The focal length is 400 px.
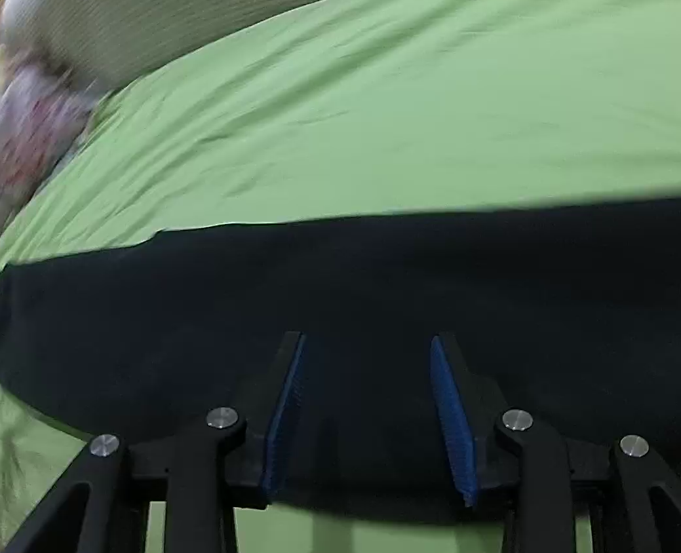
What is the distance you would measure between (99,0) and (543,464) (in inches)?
31.57

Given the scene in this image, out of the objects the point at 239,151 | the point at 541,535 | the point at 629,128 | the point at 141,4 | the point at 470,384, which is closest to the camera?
the point at 541,535

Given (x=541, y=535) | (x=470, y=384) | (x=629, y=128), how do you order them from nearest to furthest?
1. (x=541, y=535)
2. (x=470, y=384)
3. (x=629, y=128)

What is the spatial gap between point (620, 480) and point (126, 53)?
81.7 cm

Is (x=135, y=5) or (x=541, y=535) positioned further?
(x=135, y=5)

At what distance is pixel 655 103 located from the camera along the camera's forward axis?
0.220m

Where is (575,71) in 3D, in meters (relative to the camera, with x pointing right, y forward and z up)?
(0.195, 0.269, 0.169)

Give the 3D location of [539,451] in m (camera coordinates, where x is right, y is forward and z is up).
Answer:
(0.038, 0.069, -0.035)

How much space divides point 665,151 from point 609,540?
0.833ft

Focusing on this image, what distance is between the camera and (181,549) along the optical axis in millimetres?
51

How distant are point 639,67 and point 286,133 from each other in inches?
13.01

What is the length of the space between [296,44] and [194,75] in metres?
0.188

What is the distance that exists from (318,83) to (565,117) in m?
0.253

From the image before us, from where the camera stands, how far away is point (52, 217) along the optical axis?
503mm

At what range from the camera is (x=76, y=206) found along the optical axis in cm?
48.7

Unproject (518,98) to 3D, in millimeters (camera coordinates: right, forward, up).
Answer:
(138, 277, 138)

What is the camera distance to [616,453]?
0.213 feet

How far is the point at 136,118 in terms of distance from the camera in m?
0.549

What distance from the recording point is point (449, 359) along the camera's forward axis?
0.359 feet

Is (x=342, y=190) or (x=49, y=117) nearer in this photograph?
(x=342, y=190)

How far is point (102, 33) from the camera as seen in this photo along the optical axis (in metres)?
0.549

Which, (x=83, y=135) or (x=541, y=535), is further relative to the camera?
(x=83, y=135)

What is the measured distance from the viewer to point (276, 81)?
16.70 inches
